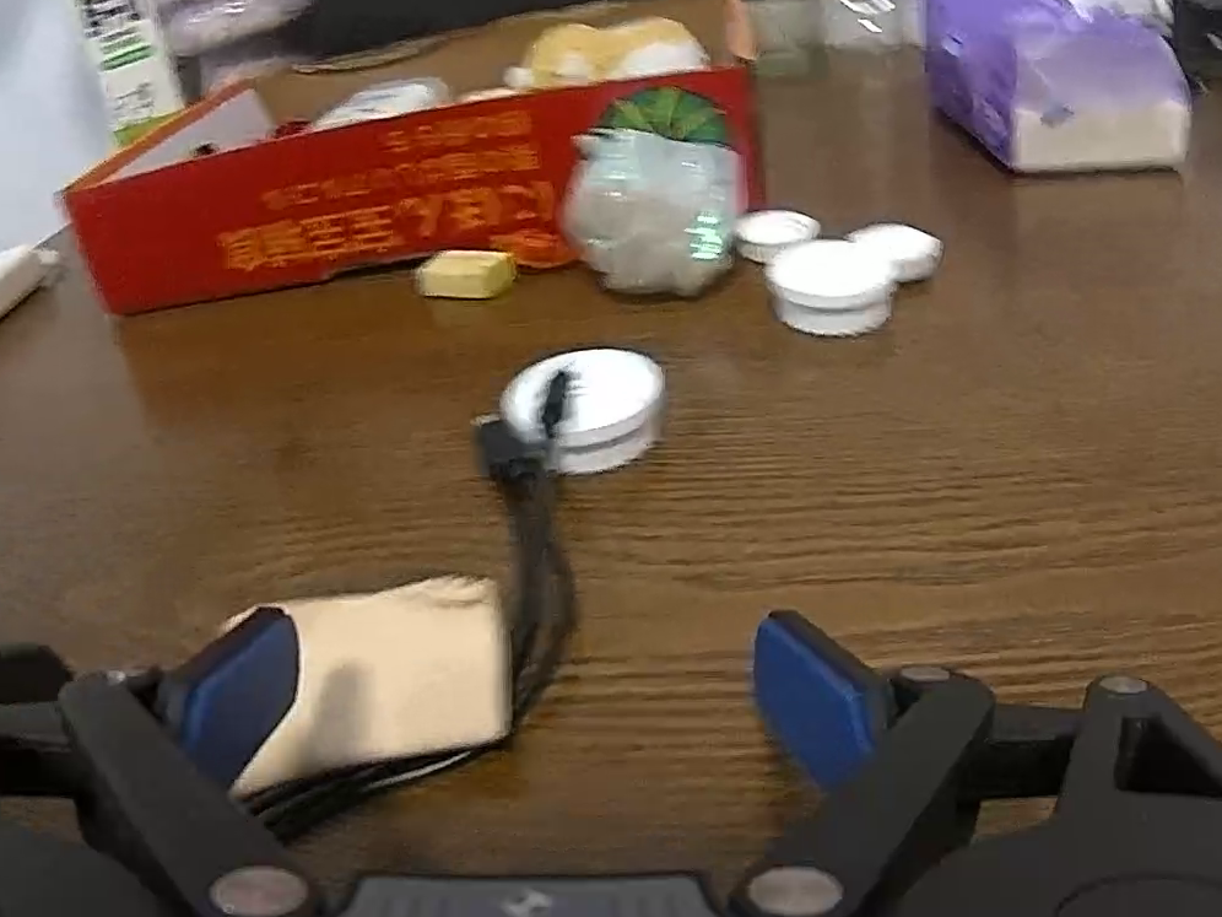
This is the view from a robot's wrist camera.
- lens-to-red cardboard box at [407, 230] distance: 37 cm.
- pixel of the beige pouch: [395, 684]
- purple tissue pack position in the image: [1045, 76]
